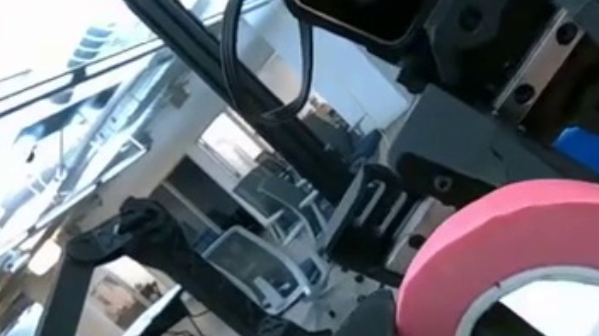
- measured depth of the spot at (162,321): 214.6 in.
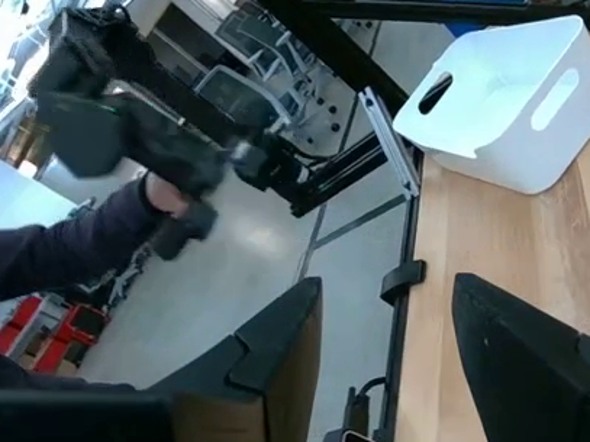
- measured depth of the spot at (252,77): 143.5 in.
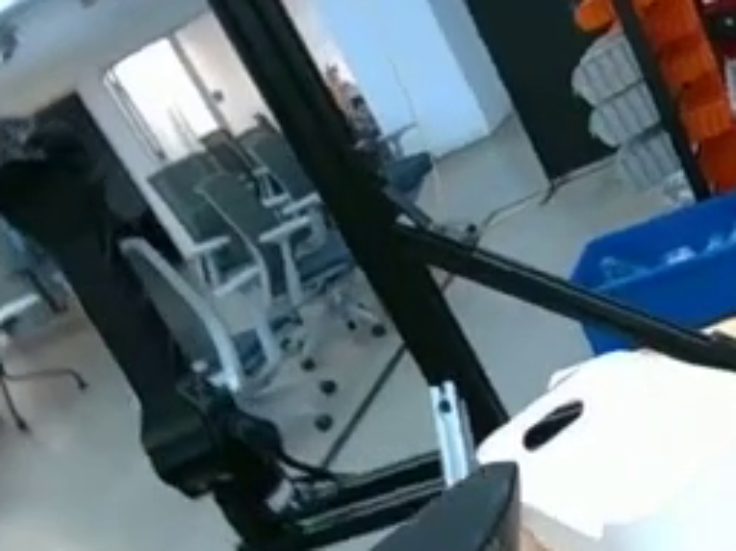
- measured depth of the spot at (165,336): 32.2 in.
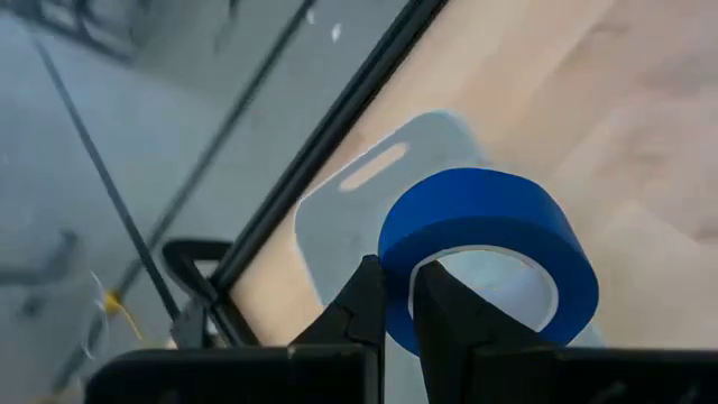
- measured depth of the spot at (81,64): 103.7 in.
